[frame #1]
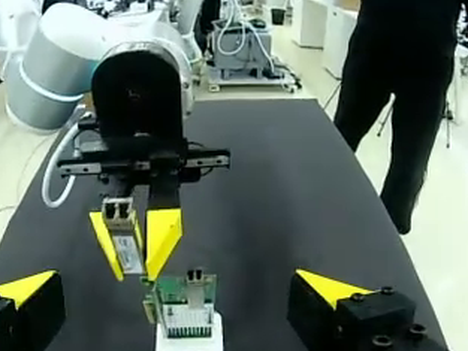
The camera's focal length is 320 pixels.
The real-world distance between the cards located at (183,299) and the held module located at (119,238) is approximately 15.8 cm.
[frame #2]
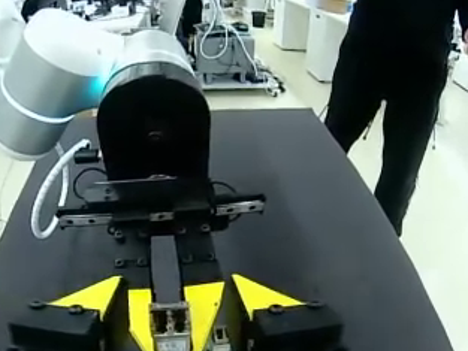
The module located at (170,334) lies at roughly 10.2 cm from the camera.
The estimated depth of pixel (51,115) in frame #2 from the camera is 28.5 cm.
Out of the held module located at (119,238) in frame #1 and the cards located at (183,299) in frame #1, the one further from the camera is the cards.
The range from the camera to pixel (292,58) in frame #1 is 345.3 cm.
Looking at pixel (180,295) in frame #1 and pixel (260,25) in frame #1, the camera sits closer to pixel (180,295) in frame #1.
